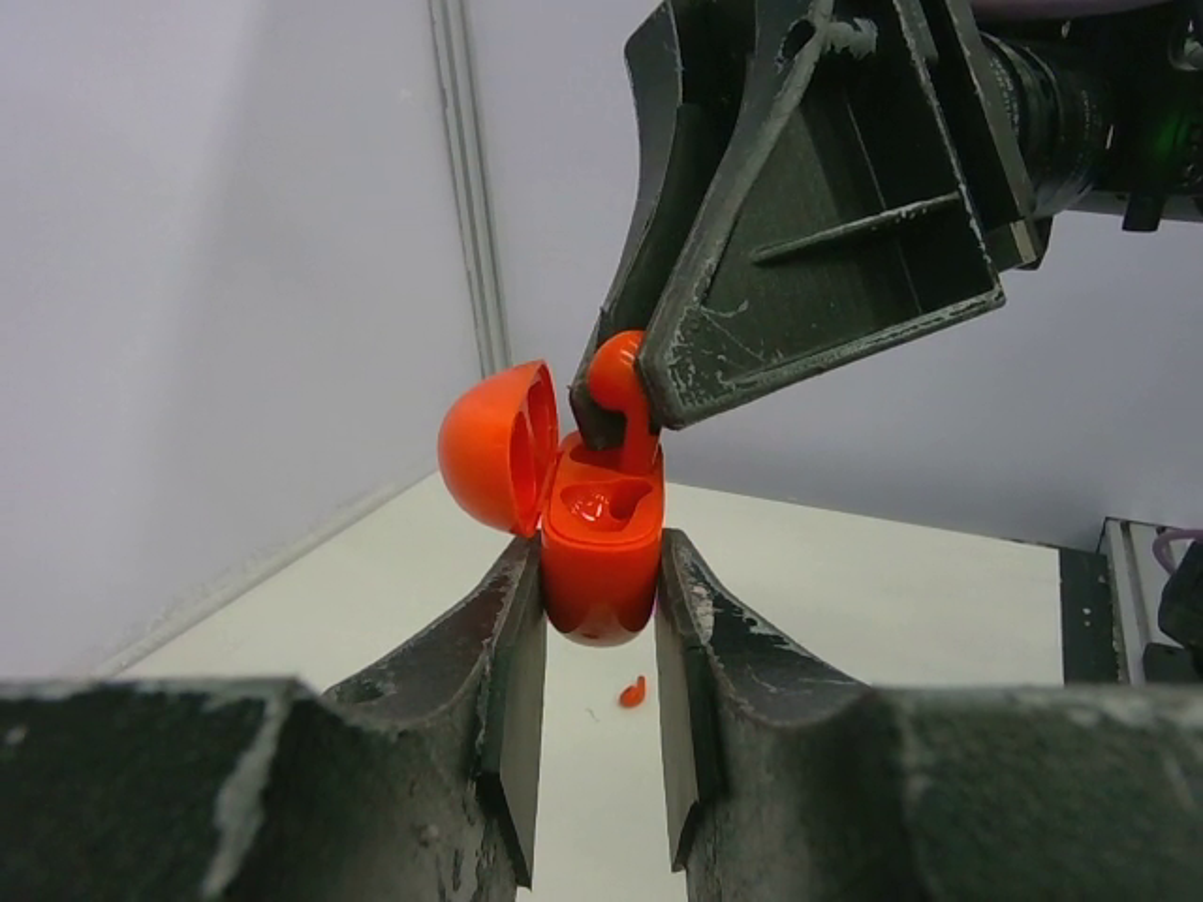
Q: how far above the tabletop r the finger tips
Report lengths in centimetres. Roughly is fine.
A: The tips are 32 cm up.
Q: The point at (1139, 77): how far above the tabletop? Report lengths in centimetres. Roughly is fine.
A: It's 40 cm up.
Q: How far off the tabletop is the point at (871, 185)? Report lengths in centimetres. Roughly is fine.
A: Its height is 38 cm.
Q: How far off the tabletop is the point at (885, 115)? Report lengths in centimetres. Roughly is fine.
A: It's 40 cm up.
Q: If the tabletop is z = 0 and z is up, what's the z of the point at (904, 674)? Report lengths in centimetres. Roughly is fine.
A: It's 0 cm up.
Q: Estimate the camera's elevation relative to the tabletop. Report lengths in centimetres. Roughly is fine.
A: It's 40 cm up.
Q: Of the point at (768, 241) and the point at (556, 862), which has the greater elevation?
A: The point at (768, 241) is higher.
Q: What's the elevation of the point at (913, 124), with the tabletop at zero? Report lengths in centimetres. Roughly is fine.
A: Its height is 39 cm.
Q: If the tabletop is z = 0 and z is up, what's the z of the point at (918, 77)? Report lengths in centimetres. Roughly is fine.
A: It's 40 cm up.
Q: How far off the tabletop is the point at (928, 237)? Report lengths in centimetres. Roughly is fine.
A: It's 37 cm up.
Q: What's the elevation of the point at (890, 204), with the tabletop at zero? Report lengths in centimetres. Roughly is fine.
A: It's 38 cm up.
